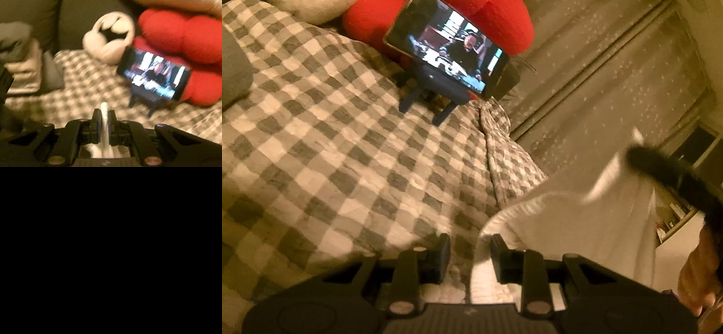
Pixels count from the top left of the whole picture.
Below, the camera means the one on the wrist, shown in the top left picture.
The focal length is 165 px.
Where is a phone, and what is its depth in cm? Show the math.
Pixel: (155, 74)
Edge pixels: (146, 90), (159, 56)
Size in pixels = √((159 - 146)² + (90 - 56)²) = 36 px
True size ≈ 8.0 cm
Distance from the camera = focal length × true size / size in pixels = 165 × 8.0 / 36 = 36.7 cm
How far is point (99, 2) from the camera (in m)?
0.581
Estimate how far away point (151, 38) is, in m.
0.423
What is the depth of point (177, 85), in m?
0.319
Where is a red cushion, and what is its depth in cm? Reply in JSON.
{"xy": [192, 41], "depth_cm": 34.3}
